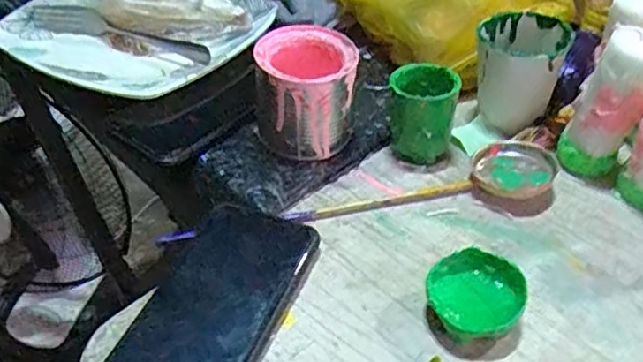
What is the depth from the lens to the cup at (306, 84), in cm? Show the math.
Edges: (306, 24), (306, 161)
Real size across the view ≈ 10.1 cm
Size in the image = 161 - 24 = 137 px
Focal length ≈ 640 px
Distance from the camera = focal length × real size / size in the image = 640 × 10.1 / 137 = 47.2 cm
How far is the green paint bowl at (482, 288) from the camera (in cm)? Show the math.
Edges: (425, 294), (527, 294)
Real size across the view ≈ 5.9 cm
Size in the image = 527 - 425 = 102 px
Distance from the camera = focal length × real size / size in the image = 640 × 5.9 / 102 = 37.0 cm
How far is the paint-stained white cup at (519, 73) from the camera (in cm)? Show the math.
Edges: (511, 11), (511, 135)
Real size across the view ≈ 9.8 cm
Size in the image = 135 - 11 = 124 px
Distance from the camera = focal length × real size / size in the image = 640 × 9.8 / 124 = 50.6 cm
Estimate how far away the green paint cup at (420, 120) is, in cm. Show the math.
Edges: (424, 62), (424, 165)
Real size across the view ≈ 7.7 cm
Size in the image = 165 - 62 = 103 px
Distance from the camera = focal length × real size / size in the image = 640 × 7.7 / 103 = 47.8 cm
